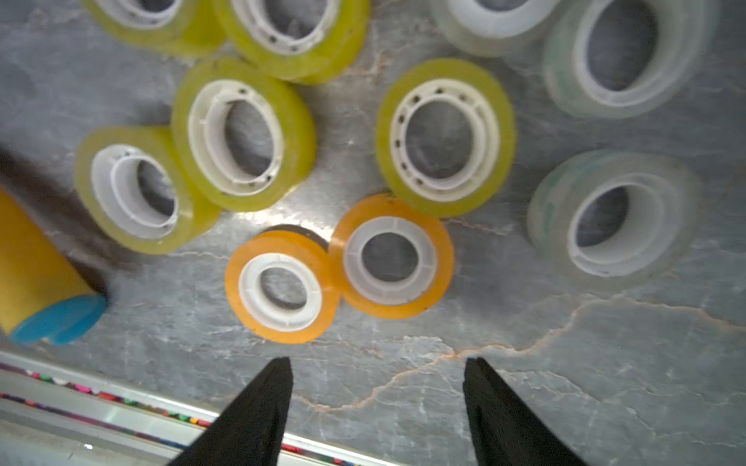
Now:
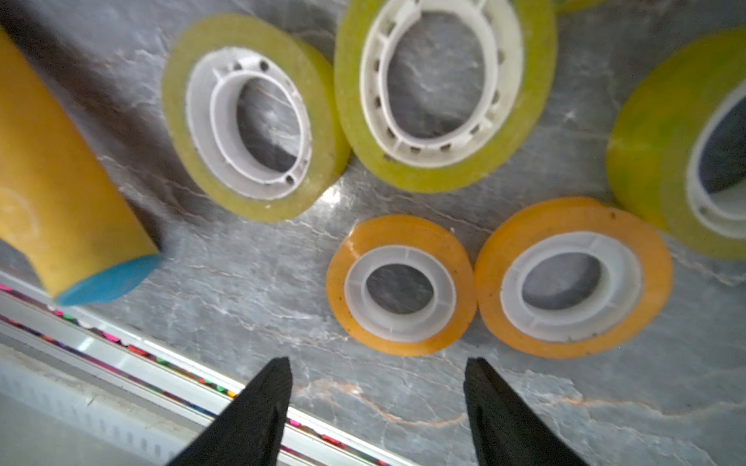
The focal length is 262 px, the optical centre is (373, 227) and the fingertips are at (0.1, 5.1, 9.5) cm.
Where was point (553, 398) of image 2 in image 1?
[433, 357]
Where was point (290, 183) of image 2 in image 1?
[173, 222]
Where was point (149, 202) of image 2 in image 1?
[92, 260]
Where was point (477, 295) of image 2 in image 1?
[337, 281]
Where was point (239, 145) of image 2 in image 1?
[142, 204]
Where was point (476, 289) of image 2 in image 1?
[335, 276]
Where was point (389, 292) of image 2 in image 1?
[283, 293]
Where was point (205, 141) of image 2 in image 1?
[112, 206]
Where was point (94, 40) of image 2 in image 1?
[37, 152]
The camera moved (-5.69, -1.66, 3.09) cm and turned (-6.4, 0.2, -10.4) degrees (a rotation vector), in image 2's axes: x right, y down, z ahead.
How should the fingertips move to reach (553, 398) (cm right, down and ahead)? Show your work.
Same point in image 1: (433, 357)
Lens distortion: small
With the camera's turn undone = (433, 357) rotated by (6.4, -0.2, 10.4) degrees = (408, 330)
Parallax in x = 408 - 553 = -145 px
Pixels from centre = 408 - 373 = 35 px
Depth = (focal length · move right - pixels from centre · move ahead) / parallax = (262 · (-5.69) - 35 · 3.09) / (-145) = (-1490.78 - 108.15) / (-145) = -1598.93 / (-145) = 11.0 cm
Right of the camera ≈ 7.6 cm
Down from the camera ≈ 6.8 cm
Offset = (right, down, depth) - fingertips = (7.6, 6.8, 11.0) - (0.1, 5.1, 9.5) = (7.5, 1.7, 1.5) cm
Would closing now pinch that exact spot? no
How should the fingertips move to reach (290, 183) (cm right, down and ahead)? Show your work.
Same point in image 1: (173, 222)
Lens distortion: small
With the camera's turn undone = (173, 222) rotated by (6.4, -0.2, 10.4) degrees = (175, 156)
Parallax in x = 175 - 290 = -115 px
Pixels from centre = 175 - 373 = -198 px
Depth = (focal length · move right - pixels from centre · move ahead) / parallax = (262 · (-5.69) - (-198) · 3.09) / (-115) = (-1490.78 - (-611.82)) / (-115) = -878.96 / (-115) = 7.6 cm
Right of the camera = (x - centre x) · depth / focal length = (290 - 373) · 7.6 / 262 = -2.4 cm
Down from the camera = (y - centre y) · depth / focal length = (183 - 227) · 7.6 / 262 = -1.3 cm
Offset = (right, down, depth) - fingertips = (-2.4, -1.3, 7.6) - (0.1, 5.1, 9.5) = (-2.5, -6.4, -1.9) cm
Would closing now pinch that exact spot? no
